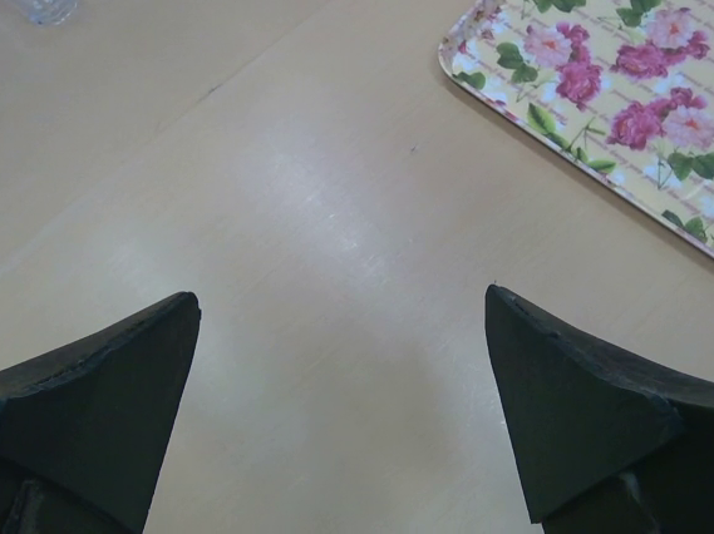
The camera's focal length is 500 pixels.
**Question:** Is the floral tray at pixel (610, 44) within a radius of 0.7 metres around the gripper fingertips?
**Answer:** Yes.

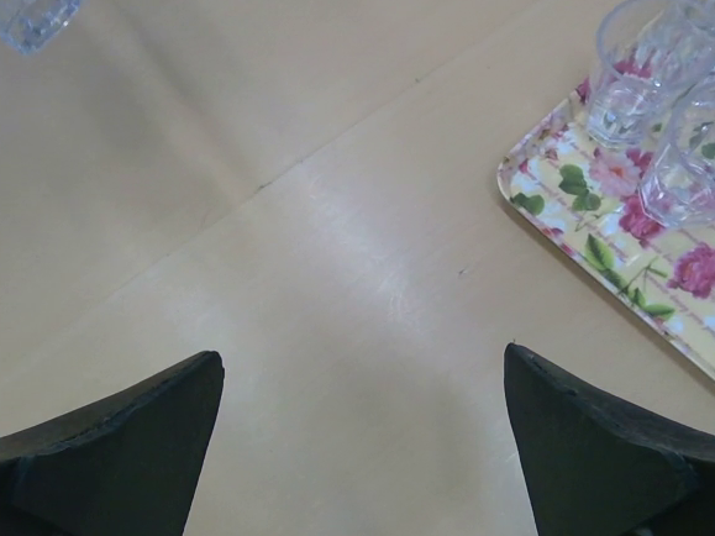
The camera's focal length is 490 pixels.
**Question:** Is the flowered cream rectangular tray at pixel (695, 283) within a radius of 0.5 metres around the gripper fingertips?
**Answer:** Yes.

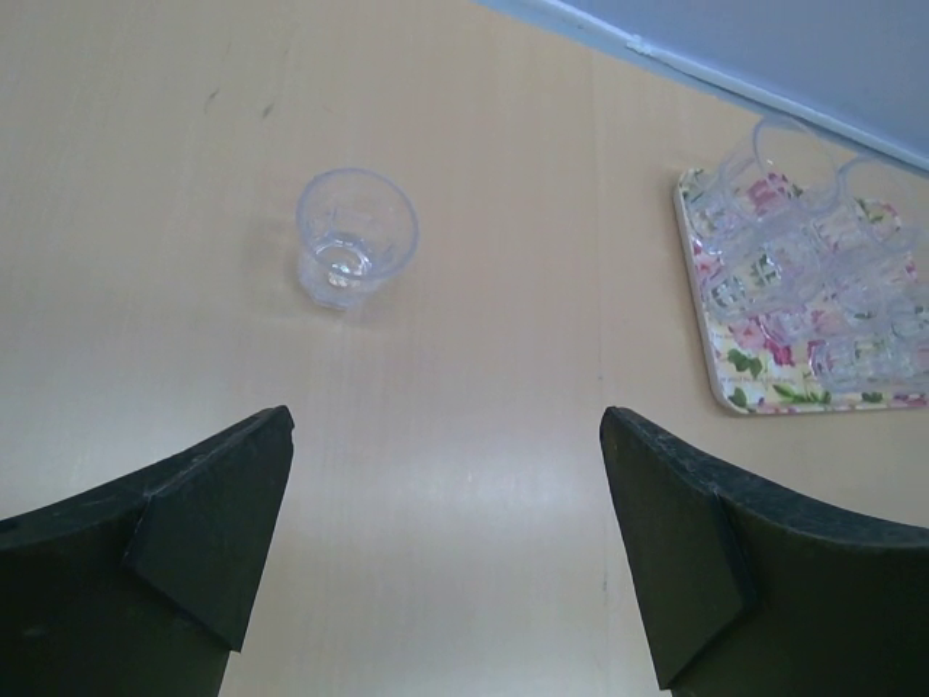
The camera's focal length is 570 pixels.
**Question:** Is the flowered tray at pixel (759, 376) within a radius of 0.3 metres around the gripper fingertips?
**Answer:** No.

